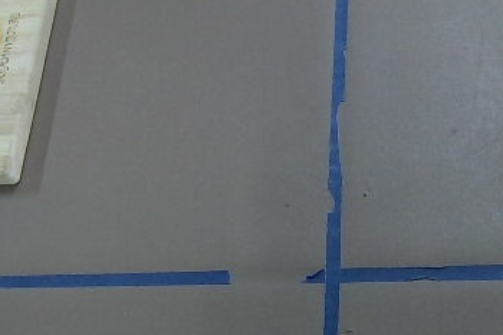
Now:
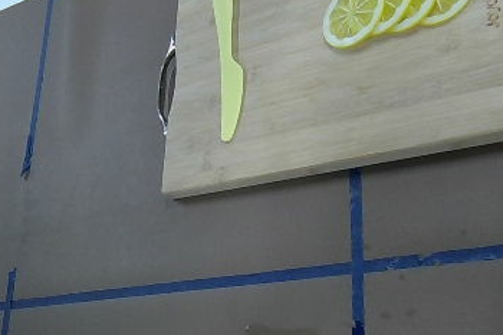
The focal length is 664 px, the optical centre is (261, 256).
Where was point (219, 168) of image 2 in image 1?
out of view
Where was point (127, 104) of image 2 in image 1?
out of view
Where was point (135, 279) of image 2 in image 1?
out of view
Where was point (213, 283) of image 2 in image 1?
out of view
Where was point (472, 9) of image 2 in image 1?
out of view
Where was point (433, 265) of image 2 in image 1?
out of view
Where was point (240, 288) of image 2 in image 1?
out of view
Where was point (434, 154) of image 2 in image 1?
out of view
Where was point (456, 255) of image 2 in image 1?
out of view
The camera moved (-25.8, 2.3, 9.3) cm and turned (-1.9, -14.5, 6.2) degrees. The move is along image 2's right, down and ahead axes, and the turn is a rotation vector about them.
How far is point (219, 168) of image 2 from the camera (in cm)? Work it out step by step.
Same point in image 1: out of view, so can't triangulate
Depth ~ 58.7 cm
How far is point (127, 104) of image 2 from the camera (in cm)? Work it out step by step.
Same point in image 1: out of view, so can't triangulate
Depth ~ 69.6 cm
